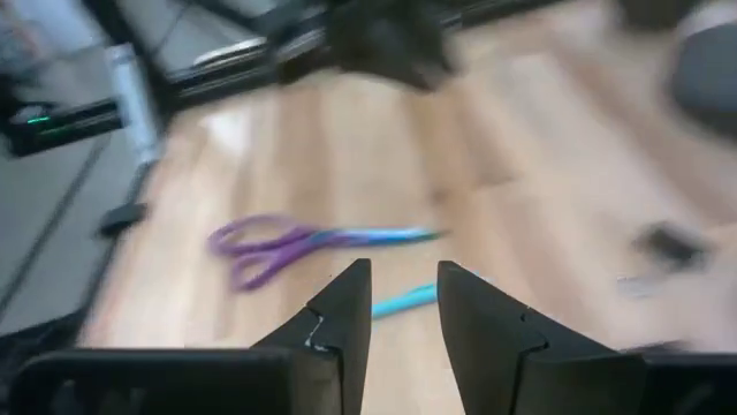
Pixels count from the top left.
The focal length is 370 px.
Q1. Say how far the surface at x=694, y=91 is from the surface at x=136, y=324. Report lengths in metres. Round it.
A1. 0.50 m

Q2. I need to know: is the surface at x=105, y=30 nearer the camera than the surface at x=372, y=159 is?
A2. no

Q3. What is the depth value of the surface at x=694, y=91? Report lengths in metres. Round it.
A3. 0.30 m

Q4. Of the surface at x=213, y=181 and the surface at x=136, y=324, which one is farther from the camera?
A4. the surface at x=213, y=181

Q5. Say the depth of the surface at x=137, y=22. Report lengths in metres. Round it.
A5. 0.48 m

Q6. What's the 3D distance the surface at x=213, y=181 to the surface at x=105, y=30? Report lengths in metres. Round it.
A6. 0.25 m

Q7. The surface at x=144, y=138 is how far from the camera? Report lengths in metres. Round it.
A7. 0.48 m

